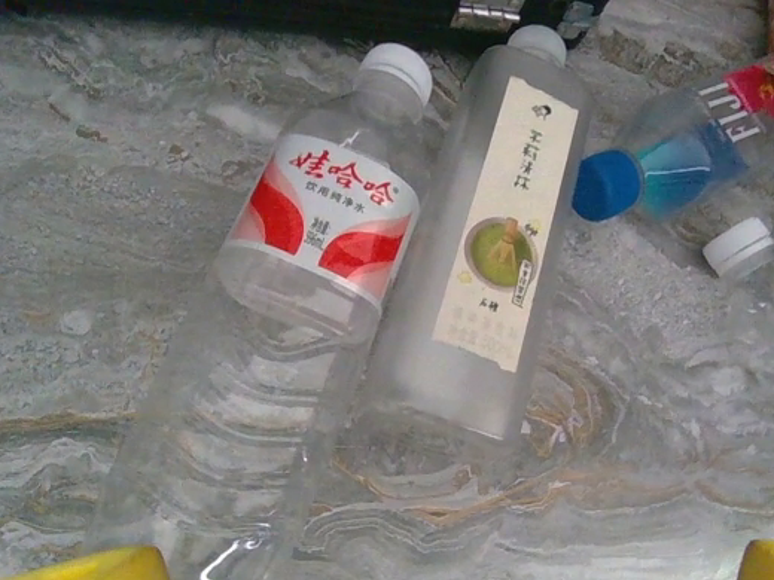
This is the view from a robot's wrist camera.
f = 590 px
From the camera's view, does the black case seen at (429, 23) sit to the right or to the left of the blue-capped bottle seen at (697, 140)?
=> left
Would the gripper, opening to 74 mm, be too small for the red-white label?
=> no
From what you can see on screen, is the blue-capped bottle up or down from the black case seen at (429, 23)?
=> down
Where the black case seen at (429, 23) currently is, that's where the white cap seen at (390, 58) should go; what's the move in the camera's left/right, up/down and forward/back directions? In millimeters, please. Roughly is fine. Count right and down and forward as positive.
=> 15, -36, 36
Does the black case seen at (429, 23) appear to the left or to the right of the blue cap seen at (608, 189) in the frame?
=> left
To reach the red-white label, which vertical direction in the picture must the white cap seen at (390, 58) travel?
=> down
